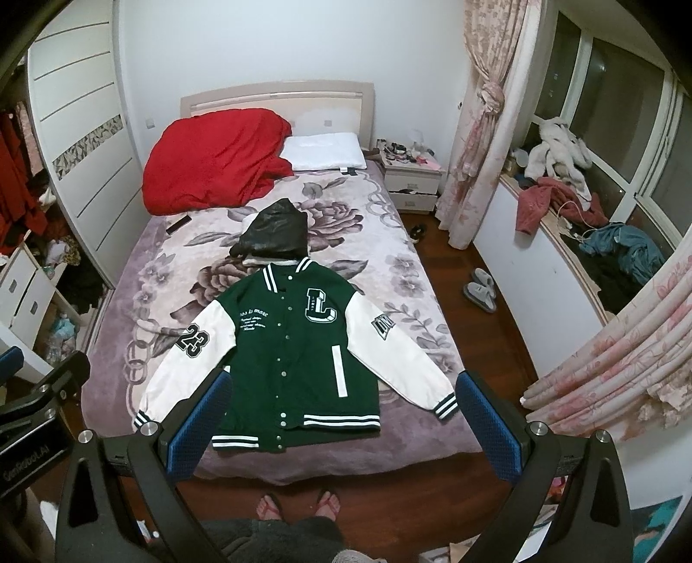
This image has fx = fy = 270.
The distance between the lens and the spot at pixel [170, 448] is 65 millimetres.
Between the spot at pixel [156, 262] and the spot at pixel [517, 349], the one that comes first in depth is the spot at pixel [156, 262].
The range from the camera to the spot at pixel [259, 400] is 671 millimetres.
Out of the spot at pixel [173, 291] and the spot at pixel [175, 201], closest to the camera is the spot at pixel [173, 291].
A straight line from the spot at pixel [156, 262] to the spot at pixel [408, 364] would be 1135 millimetres long.
The vector from the spot at pixel [173, 291] to the spot at pixel [170, 448] has a length of 1040 millimetres.
The z-distance from the camera to the spot at pixel [408, 364] is 778 millimetres.
